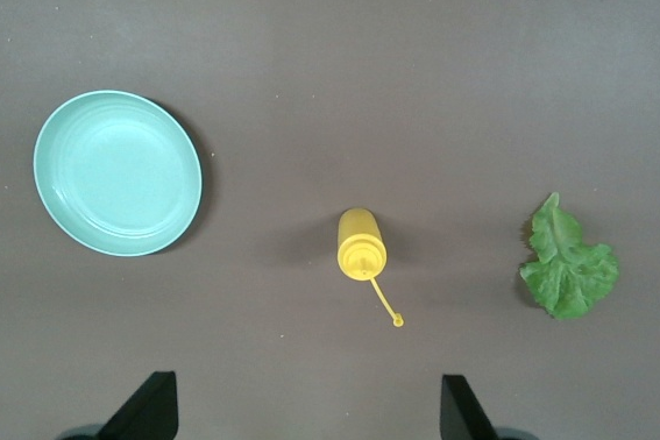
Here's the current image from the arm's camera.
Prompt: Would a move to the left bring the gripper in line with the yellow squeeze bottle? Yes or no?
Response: No.

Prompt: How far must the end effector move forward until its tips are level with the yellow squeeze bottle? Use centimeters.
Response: 26.4

